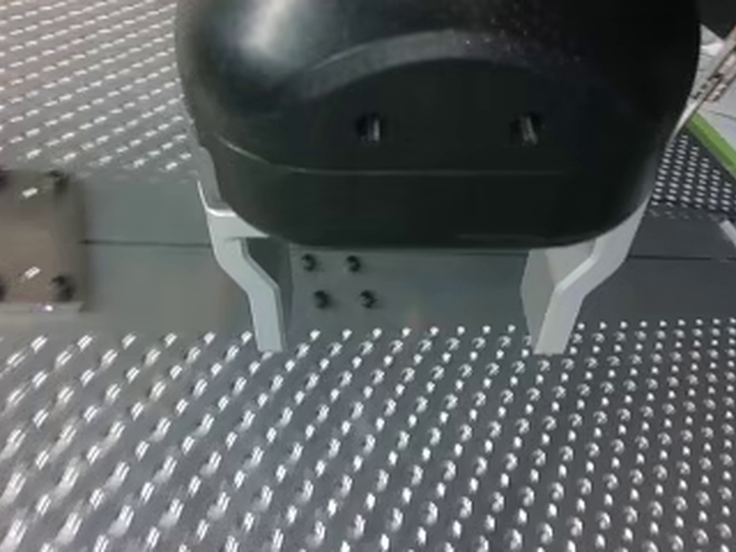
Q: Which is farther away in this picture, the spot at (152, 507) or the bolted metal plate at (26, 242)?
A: bolted metal plate at (26, 242)
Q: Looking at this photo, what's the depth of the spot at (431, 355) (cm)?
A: 41.2
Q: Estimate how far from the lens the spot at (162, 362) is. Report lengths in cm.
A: 34.2
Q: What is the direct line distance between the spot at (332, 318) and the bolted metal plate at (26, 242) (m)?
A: 0.167
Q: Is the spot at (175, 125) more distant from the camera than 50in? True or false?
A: False.
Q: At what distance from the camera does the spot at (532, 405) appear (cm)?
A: 41.2
